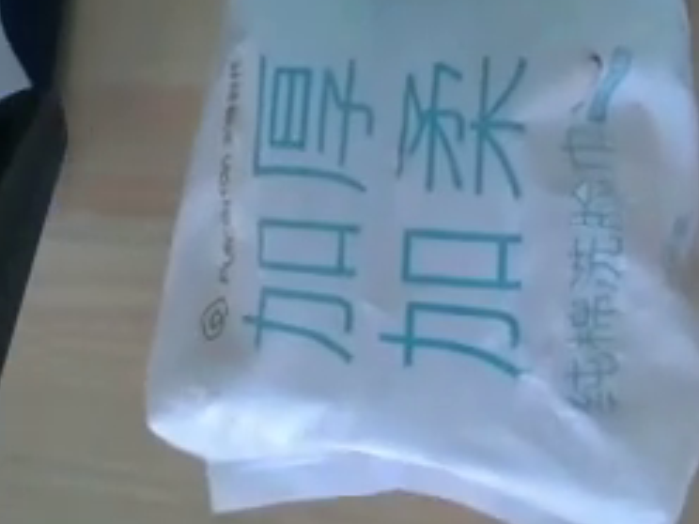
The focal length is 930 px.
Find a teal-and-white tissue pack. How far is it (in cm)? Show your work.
Location: (438, 333)
Opposite edges: (223, 43), (696, 117)
Size in pixels = √((696 − 223)² + (117 − 43)²) = 479 px
Physical size ≈ 9.0 cm
Distance from the camera = focal length × physical size / size in pixels = 930 × 9.0 / 479 = 17.5 cm
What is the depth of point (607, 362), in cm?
15.6
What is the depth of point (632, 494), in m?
0.15
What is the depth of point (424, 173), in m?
0.17
